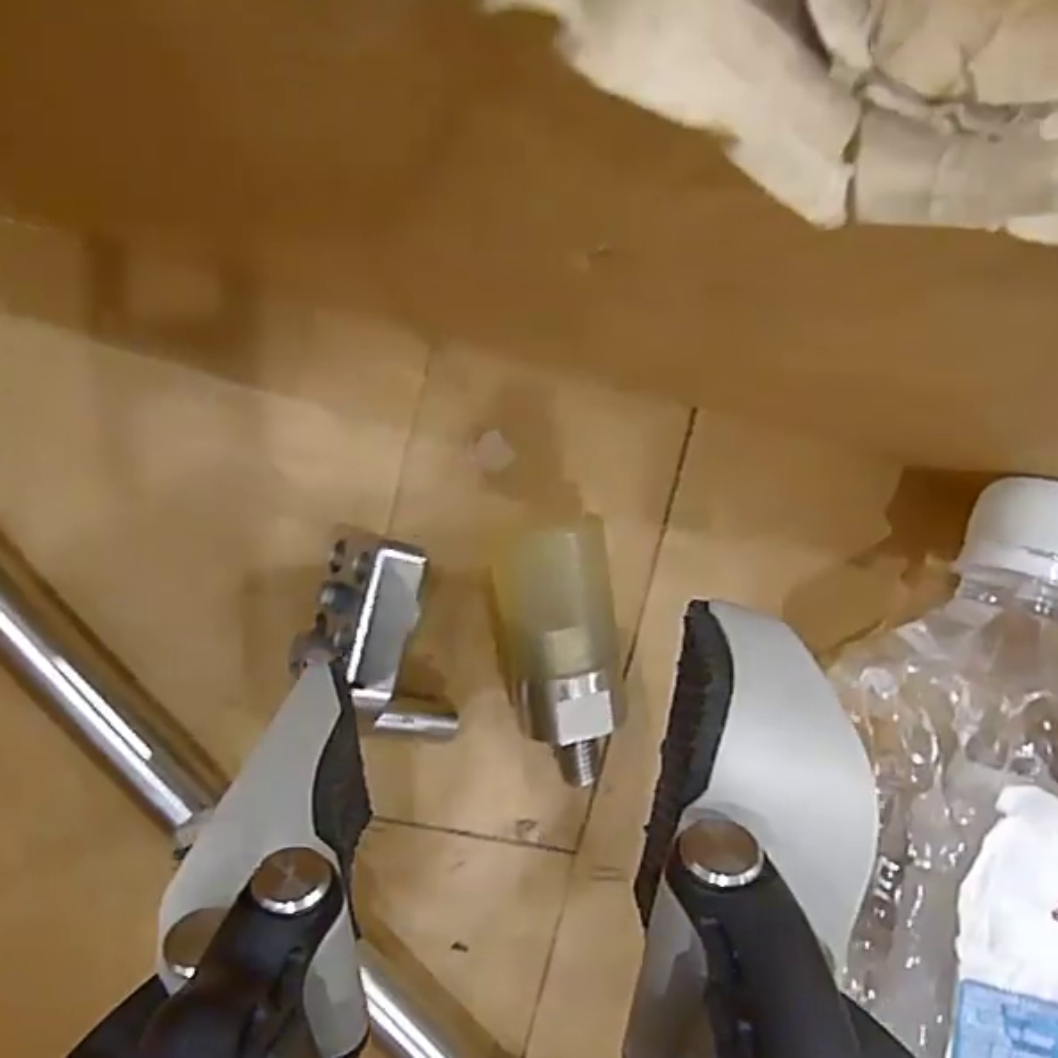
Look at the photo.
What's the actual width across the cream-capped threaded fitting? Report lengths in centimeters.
~2.5 centimeters
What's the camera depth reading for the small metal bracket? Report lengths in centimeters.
~16.8 centimeters
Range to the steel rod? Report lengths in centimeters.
~16.8 centimeters
